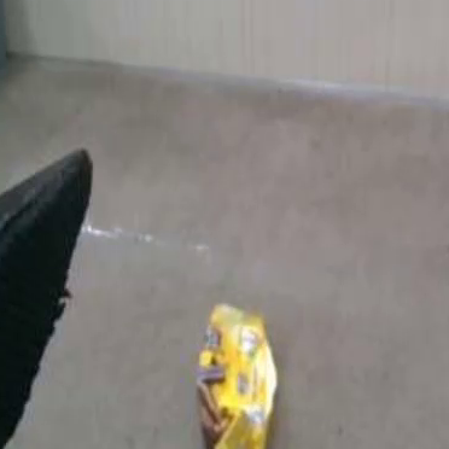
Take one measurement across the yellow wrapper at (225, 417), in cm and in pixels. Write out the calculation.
Real span ≈ 6.8 cm
Edge pixels: (200, 417), (269, 417)
Span in the image = 269 − 200 = 69 px
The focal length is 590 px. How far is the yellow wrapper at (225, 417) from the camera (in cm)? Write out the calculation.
Depth = focal length × real span / span in the image = 590 × 6.8 / 69 = 58.1 cm
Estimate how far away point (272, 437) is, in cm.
56.9
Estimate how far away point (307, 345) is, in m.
0.653
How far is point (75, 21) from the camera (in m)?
1.240
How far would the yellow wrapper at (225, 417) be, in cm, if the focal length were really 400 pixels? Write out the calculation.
Depth = focal length × real span / span in the image = 400 × 6.8 / 69 = 39.4 cm
